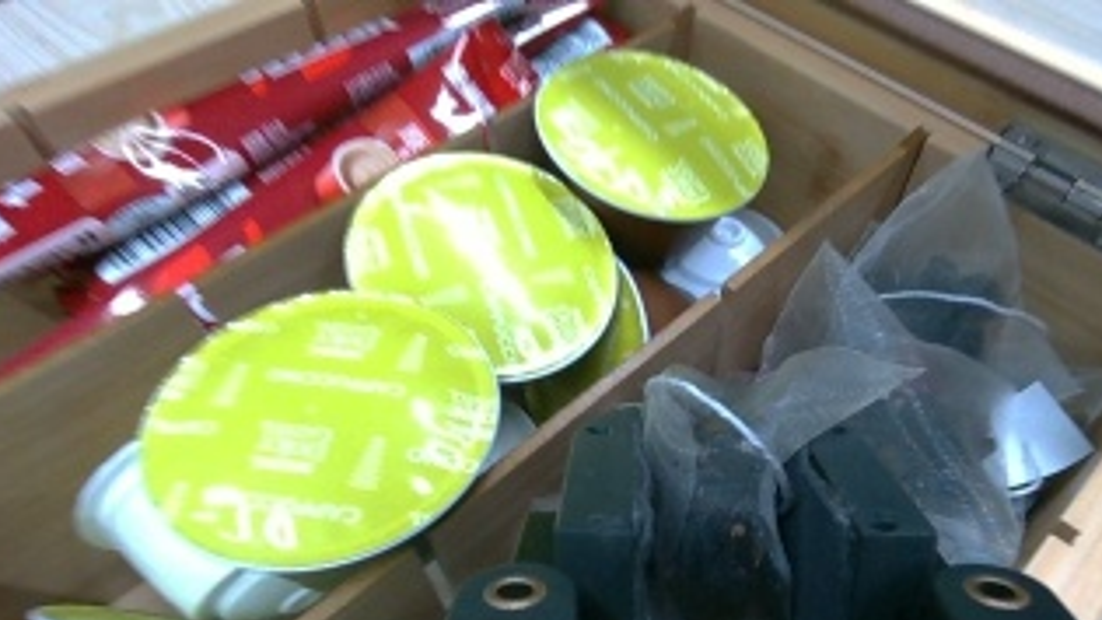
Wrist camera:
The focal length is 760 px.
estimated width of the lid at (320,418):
52 mm
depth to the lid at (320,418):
115 mm
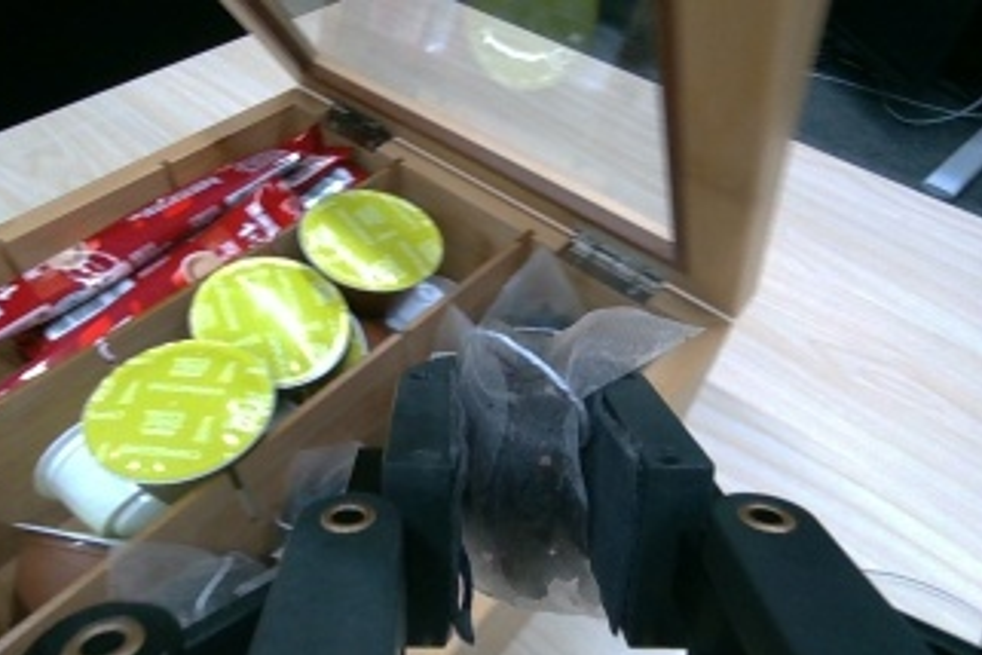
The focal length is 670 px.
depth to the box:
233 mm
